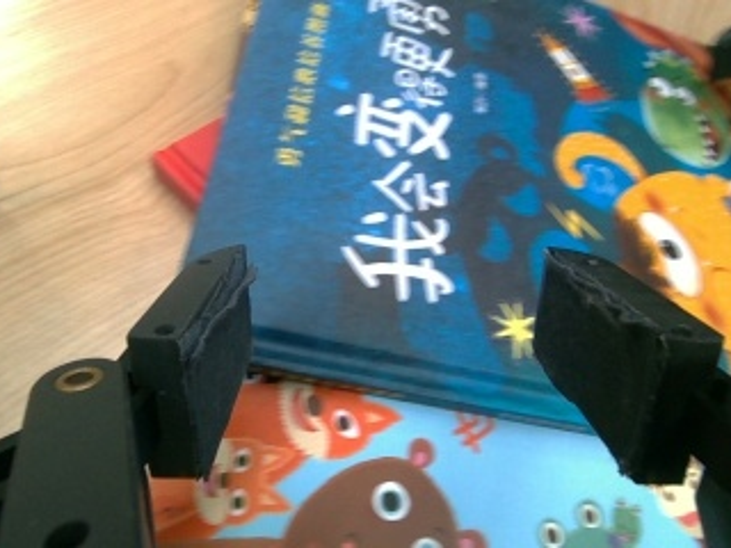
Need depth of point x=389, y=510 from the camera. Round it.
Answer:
0.13 m.
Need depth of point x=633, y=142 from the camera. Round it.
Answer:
0.22 m.
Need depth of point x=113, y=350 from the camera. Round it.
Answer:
0.14 m.
